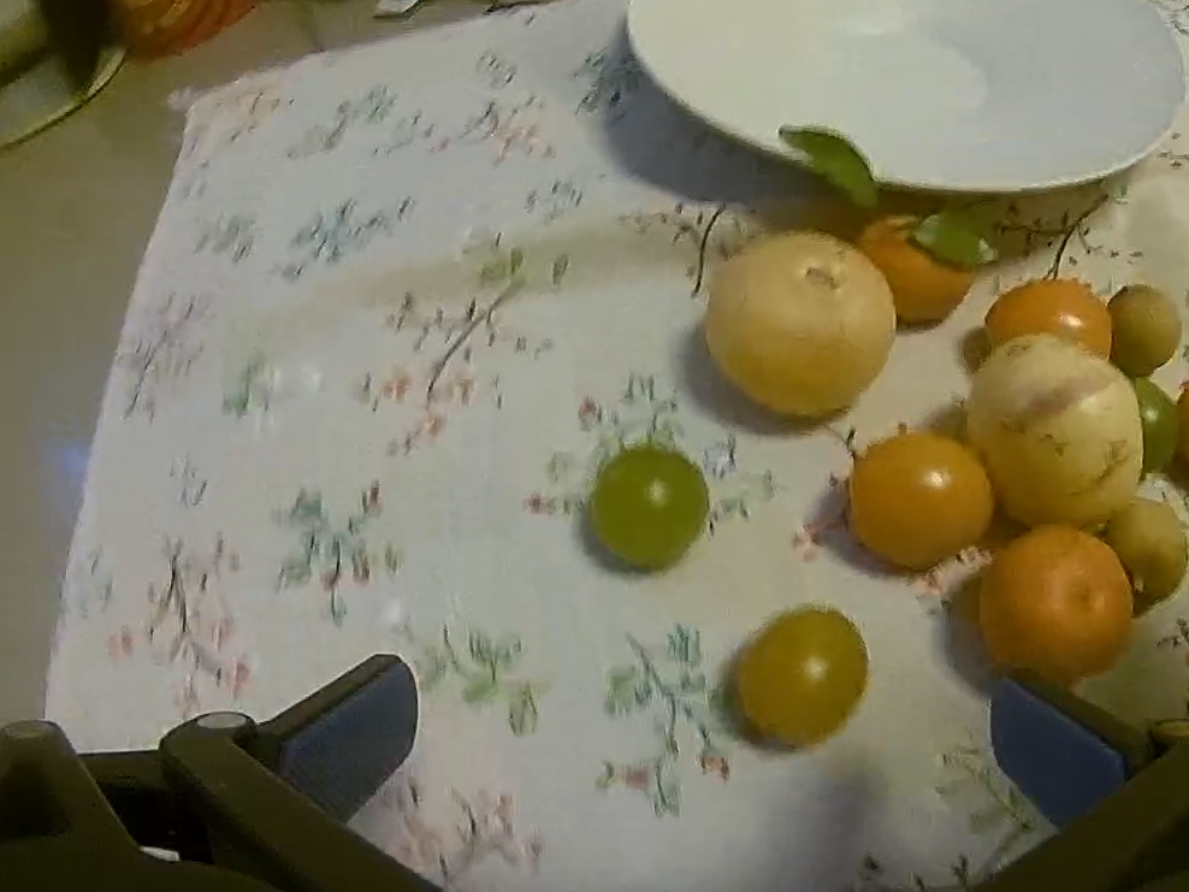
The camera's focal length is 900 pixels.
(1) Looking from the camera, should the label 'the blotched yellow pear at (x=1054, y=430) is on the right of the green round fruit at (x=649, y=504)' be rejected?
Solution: no
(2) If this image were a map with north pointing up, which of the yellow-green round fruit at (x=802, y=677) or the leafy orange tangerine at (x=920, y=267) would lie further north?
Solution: the leafy orange tangerine
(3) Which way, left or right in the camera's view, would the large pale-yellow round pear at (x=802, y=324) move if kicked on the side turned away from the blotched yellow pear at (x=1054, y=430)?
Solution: right
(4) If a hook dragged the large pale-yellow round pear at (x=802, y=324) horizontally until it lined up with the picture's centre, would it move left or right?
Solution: left
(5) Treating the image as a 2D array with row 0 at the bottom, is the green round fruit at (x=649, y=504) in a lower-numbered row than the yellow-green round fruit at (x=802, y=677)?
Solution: no
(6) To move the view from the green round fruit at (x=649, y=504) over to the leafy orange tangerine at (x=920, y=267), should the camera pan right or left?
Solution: right
